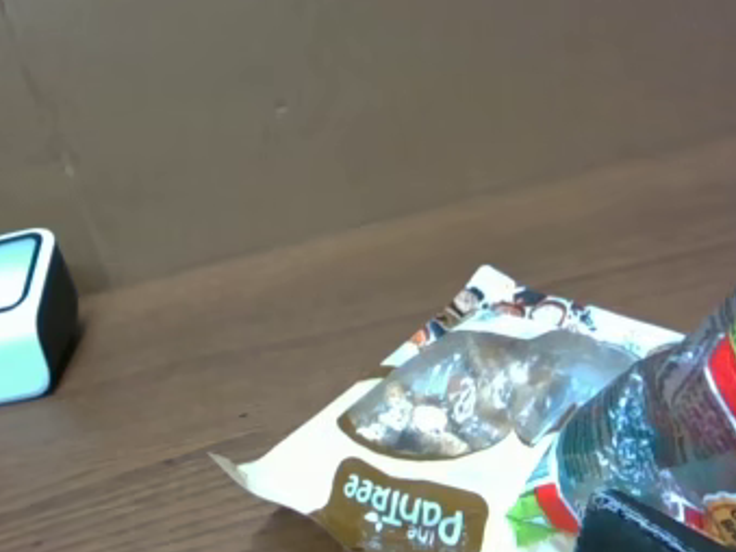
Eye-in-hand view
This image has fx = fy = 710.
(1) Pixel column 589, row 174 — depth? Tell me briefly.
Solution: From where the picture was taken, pixel column 589, row 174 is about 0.636 metres away.
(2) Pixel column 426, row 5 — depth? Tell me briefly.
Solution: From where the picture was taken, pixel column 426, row 5 is about 0.570 metres away.
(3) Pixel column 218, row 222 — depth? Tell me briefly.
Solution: From where the picture was taken, pixel column 218, row 222 is about 0.619 metres away.
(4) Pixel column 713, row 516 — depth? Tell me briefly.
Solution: From where the picture was taken, pixel column 713, row 516 is about 0.229 metres away.
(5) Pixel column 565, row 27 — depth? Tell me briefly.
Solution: From where the picture was taken, pixel column 565, row 27 is about 0.597 metres away.
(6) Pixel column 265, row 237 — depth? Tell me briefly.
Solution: From where the picture was taken, pixel column 265, row 237 is about 0.633 metres away.
